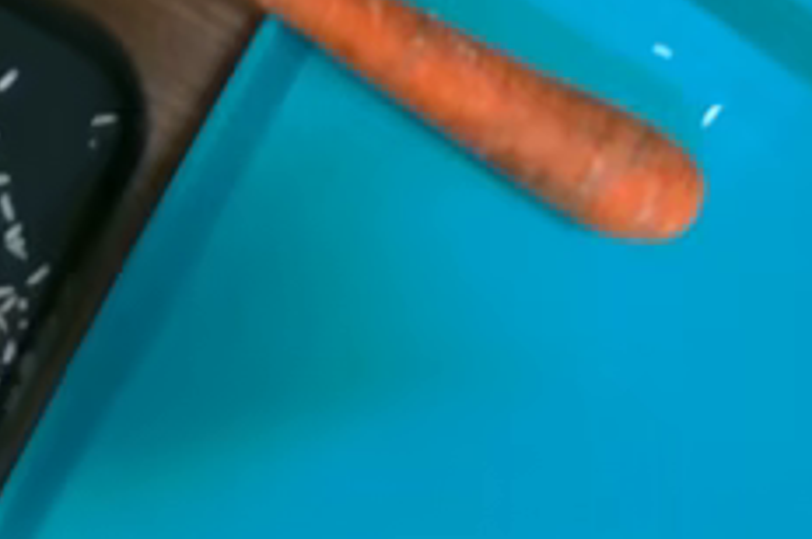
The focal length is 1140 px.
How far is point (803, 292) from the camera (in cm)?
31.3
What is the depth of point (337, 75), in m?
0.286
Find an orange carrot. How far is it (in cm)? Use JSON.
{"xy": [600, 166], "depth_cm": 27.0}
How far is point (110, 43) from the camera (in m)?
0.280
